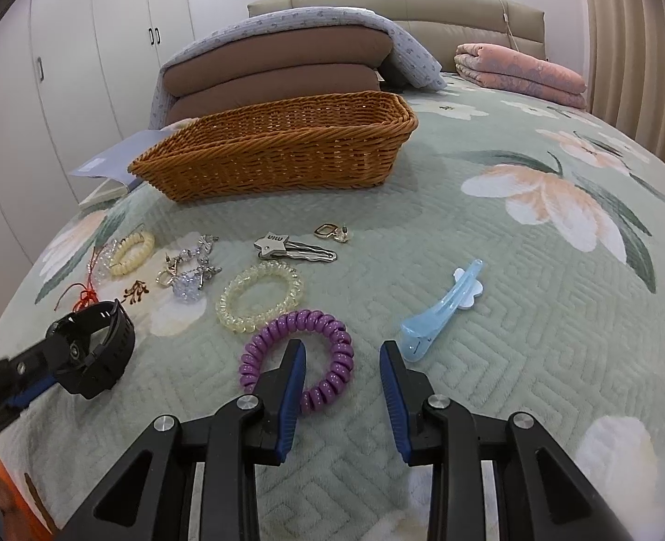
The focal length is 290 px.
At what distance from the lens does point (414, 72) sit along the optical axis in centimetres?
60.4

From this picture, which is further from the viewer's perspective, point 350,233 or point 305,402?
point 350,233

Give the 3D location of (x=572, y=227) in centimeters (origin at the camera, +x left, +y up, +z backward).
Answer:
(-20.2, 3.8, -17.6)

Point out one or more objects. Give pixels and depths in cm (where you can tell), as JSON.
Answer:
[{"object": "black watch", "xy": [94, 350]}, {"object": "purple spiral hair tie", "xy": [341, 363]}, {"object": "blue hair clip", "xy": [441, 310], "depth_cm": 12.9}, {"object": "brown wicker basket", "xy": [279, 148], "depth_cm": 20.2}, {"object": "cream spiral tie", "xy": [133, 252]}, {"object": "blue blanket", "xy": [282, 19]}]

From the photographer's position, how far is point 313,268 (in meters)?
0.17

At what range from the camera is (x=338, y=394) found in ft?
0.38

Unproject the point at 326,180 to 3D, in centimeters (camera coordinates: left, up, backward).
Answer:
(0.6, 7.8, -23.9)

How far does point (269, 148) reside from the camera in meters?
0.20

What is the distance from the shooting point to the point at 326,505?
8.1 cm

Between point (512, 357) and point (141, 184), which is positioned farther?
point (141, 184)

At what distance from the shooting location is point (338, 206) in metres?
0.23

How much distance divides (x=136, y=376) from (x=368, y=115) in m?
0.36

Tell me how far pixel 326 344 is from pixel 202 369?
0.07 metres

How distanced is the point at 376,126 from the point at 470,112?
0.43 metres

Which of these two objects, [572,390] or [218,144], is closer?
[572,390]

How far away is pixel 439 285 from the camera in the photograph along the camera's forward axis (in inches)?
5.99

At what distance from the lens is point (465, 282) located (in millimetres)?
143

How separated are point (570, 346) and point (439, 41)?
5.890 feet
